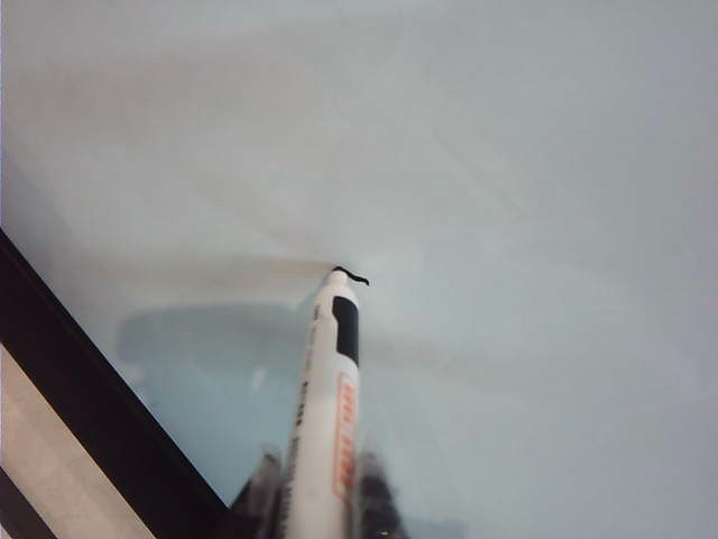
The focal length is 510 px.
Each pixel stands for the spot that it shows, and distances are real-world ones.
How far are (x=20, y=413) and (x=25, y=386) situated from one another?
0.060ft

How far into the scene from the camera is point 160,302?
25.5cm

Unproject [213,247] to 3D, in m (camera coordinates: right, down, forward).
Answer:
(-0.070, -0.009, 0.234)

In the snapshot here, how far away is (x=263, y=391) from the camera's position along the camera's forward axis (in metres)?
0.245

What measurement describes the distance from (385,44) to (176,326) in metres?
0.165

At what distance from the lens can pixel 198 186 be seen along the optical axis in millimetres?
230

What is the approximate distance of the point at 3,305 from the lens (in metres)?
0.306

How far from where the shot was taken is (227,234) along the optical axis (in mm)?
229

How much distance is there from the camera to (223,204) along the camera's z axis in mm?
226

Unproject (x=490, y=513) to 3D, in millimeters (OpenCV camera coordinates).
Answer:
(51, 100, 208)

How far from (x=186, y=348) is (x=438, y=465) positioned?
0.134 metres

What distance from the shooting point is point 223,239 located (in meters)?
0.231

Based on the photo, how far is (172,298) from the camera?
0.825ft

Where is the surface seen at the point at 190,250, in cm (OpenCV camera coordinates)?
(-8.2, -0.8, 24.0)

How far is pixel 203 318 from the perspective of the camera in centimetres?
24.7
